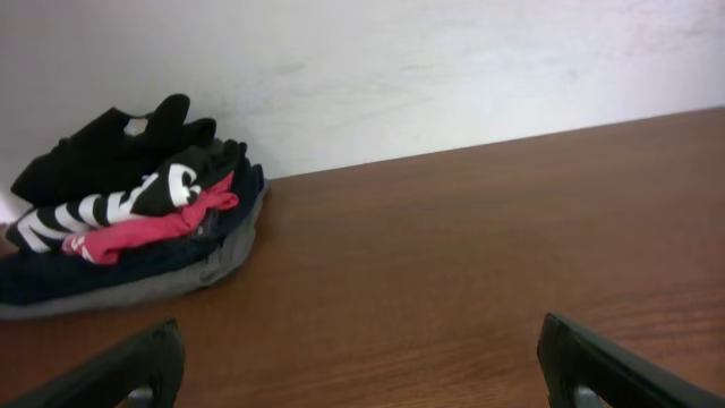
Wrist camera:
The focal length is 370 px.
measured depth of the point at (449, 223)	44.7 centimeters
range to the point at (463, 163)	58.7 centimeters
the point at (249, 390) depth	28.4 centimeters
